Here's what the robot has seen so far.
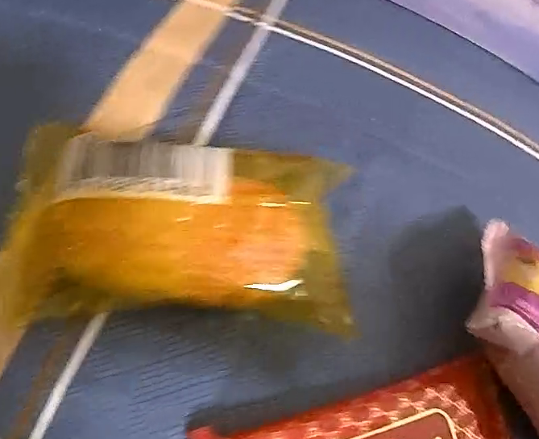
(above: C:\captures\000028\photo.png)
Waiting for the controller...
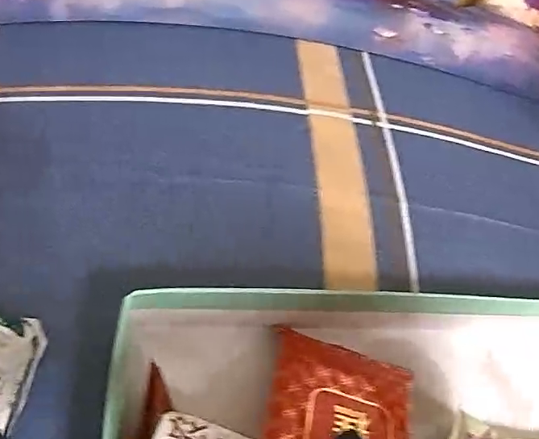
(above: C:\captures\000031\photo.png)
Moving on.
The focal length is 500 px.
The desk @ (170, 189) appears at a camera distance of 226mm.
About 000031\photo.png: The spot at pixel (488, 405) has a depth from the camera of 204mm.
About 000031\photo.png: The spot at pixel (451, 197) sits 263mm from the camera.
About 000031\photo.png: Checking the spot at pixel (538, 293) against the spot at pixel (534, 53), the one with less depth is the spot at pixel (538, 293).
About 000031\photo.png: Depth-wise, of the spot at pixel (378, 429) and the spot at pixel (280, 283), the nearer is the spot at pixel (378, 429).
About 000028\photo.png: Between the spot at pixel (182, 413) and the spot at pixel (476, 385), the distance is 101mm.
